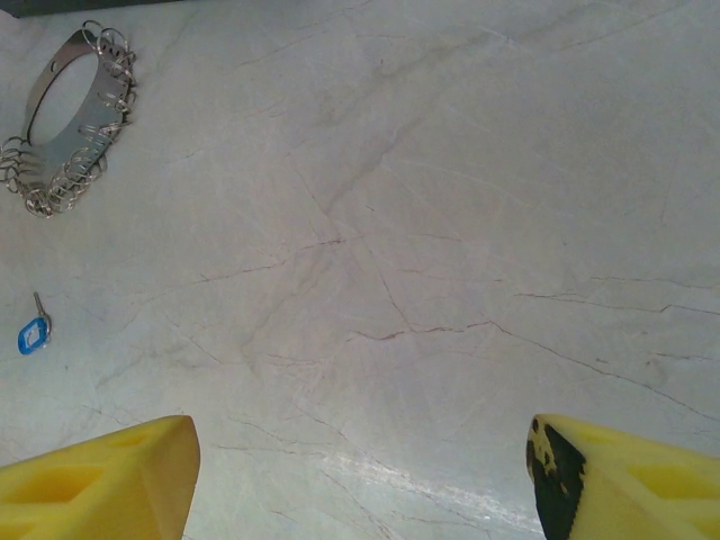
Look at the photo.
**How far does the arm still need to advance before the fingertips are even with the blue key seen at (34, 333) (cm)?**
about 24.1 cm

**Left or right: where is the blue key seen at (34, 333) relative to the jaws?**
left

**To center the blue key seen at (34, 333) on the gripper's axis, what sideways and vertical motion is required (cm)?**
left by 27.5 cm, down by 13.9 cm

